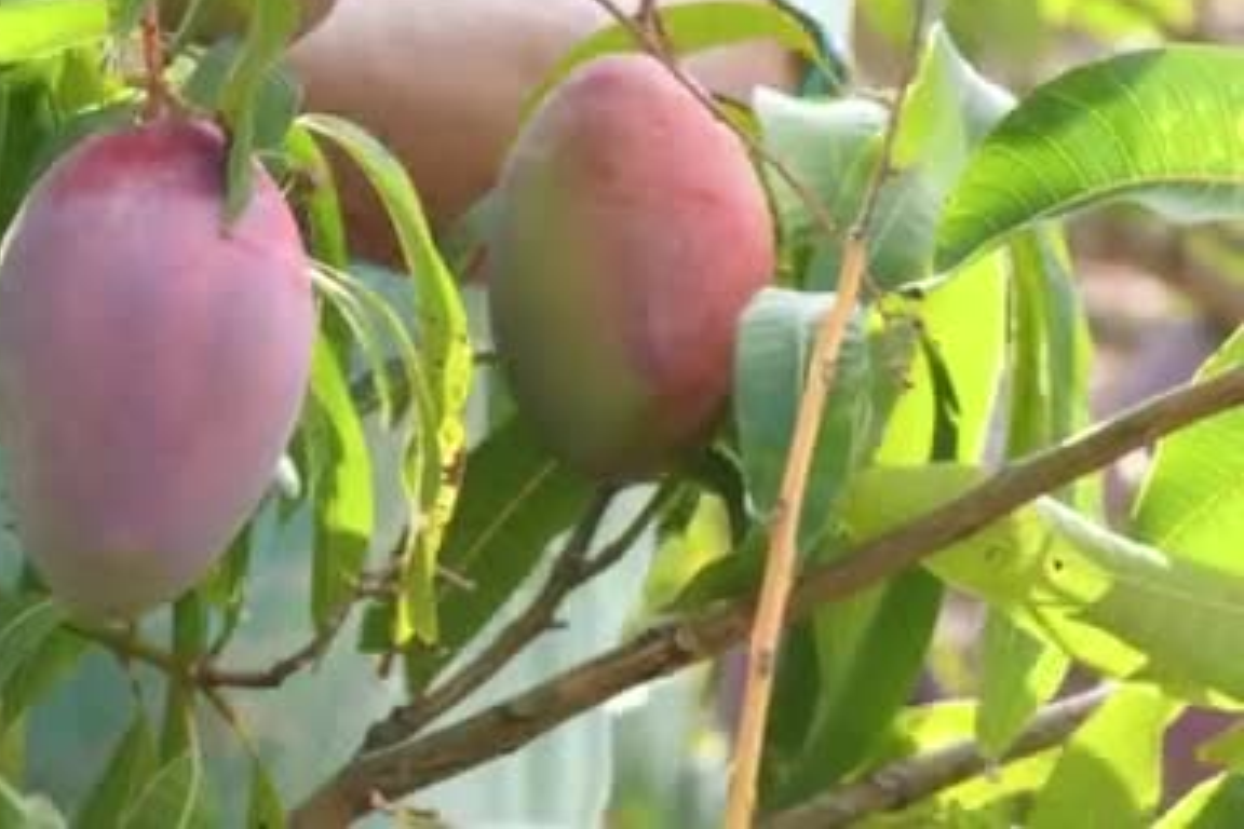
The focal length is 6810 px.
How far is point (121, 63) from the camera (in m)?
1.90
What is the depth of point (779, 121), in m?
1.96
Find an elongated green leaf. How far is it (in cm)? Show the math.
Position in the image: (438, 374)
Endpoints: (367, 134), (432, 639)
Apparent span = √((432 - 367)² + (639 - 134)²) = 509 px
Real span ≈ 13.2 cm
Depth = focal length · real span / apparent span = 6810 · 13.2 / 509 = 176.6 cm
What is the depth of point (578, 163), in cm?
185.4
